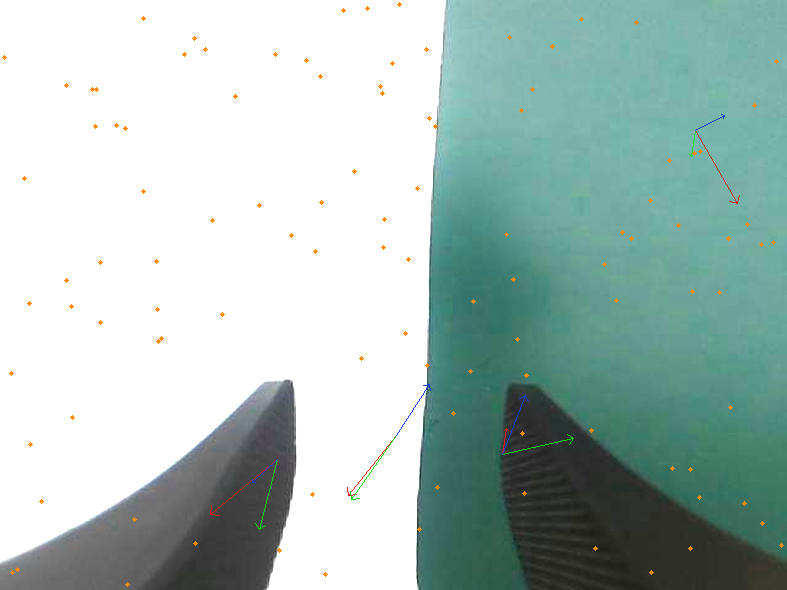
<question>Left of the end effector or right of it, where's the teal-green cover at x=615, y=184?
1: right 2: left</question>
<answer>1</answer>
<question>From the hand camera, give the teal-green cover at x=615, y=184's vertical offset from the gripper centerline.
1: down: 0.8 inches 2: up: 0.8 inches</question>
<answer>2</answer>
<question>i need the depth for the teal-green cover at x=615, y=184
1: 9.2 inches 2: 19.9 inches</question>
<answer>1</answer>
